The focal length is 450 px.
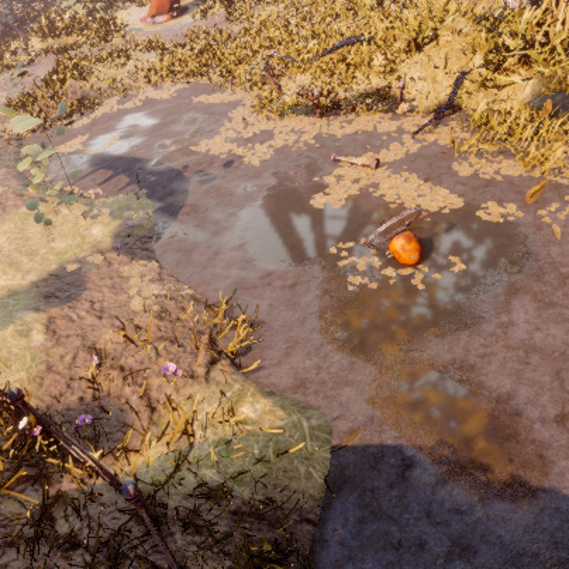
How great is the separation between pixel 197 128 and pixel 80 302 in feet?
25.8

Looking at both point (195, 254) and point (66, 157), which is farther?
point (66, 157)

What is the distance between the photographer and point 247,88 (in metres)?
15.8

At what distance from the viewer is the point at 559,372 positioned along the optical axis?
5.99m

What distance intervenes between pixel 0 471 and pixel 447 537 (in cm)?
470

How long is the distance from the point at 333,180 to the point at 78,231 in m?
5.70

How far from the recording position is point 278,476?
485cm

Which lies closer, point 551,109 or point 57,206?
point 57,206

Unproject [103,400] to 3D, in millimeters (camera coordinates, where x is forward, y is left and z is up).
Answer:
(6015, 2586, -1663)

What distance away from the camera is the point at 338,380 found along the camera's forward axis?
20.1 ft

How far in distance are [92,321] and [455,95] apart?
10067 mm

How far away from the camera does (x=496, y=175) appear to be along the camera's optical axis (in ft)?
31.6

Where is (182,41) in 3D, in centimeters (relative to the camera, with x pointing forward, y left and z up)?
(2150, 489, 1125)

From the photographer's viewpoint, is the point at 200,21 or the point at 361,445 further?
the point at 200,21

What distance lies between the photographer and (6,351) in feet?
21.0

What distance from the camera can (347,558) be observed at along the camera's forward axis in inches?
174

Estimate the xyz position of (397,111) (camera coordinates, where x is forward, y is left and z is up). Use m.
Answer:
(12.49, -2.78, 4.35)

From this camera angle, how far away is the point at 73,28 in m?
24.6

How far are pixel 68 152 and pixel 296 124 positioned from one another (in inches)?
280

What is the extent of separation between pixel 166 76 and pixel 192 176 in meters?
9.01

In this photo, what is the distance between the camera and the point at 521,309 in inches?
270

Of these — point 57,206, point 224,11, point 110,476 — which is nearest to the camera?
point 110,476

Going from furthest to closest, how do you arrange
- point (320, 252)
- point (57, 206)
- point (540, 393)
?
1. point (57, 206)
2. point (320, 252)
3. point (540, 393)
